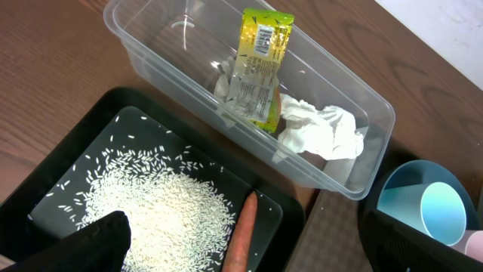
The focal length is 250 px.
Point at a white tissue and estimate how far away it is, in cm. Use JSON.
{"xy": [319, 132], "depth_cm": 30.7}
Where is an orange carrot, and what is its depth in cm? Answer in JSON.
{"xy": [244, 226], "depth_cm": 29.3}
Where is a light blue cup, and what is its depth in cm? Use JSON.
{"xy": [413, 203], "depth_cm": 30.3}
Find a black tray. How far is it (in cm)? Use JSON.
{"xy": [27, 235], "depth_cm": 24.2}
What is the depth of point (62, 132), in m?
0.27
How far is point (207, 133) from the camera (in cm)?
32.1
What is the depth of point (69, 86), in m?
0.28
